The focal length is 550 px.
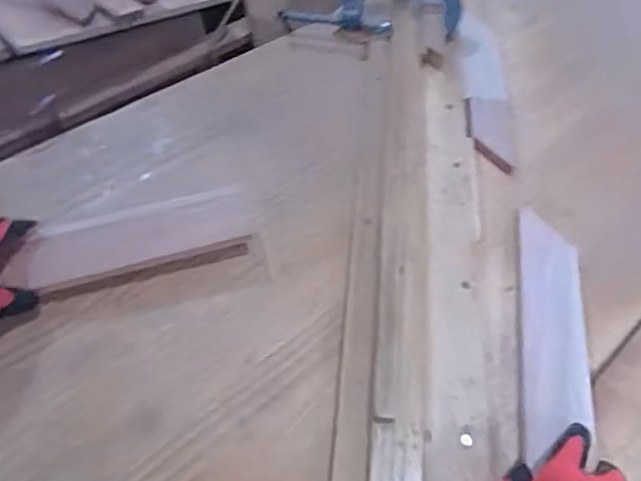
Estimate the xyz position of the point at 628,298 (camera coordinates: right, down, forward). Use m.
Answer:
(0.330, 0.063, 0.559)

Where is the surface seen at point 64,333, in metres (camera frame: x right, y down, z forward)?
(-0.236, 0.085, 0.555)

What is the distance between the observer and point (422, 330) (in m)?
0.51

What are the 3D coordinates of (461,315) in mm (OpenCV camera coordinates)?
(139, 73, 531)

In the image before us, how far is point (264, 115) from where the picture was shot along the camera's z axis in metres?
0.71

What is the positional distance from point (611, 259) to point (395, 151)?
0.903ft

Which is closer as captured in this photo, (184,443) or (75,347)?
(184,443)

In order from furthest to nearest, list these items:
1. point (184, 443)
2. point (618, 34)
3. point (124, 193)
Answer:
point (618, 34)
point (124, 193)
point (184, 443)

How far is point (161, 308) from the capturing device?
1.867 feet

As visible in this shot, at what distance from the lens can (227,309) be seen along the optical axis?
56.7cm

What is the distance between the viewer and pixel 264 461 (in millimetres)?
483

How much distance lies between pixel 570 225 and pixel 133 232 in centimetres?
47.8

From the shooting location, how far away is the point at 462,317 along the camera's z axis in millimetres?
530

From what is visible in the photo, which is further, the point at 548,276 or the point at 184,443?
the point at 548,276

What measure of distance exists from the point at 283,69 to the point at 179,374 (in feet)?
1.47

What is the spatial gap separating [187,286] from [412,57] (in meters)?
0.43

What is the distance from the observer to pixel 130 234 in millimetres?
572

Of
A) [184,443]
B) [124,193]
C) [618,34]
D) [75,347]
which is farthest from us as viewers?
[618,34]

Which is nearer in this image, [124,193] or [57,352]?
[57,352]

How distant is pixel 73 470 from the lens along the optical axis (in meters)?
0.49

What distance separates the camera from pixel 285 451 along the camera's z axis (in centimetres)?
48.6

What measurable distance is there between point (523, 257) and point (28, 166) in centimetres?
57.6

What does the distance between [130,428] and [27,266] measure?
180mm
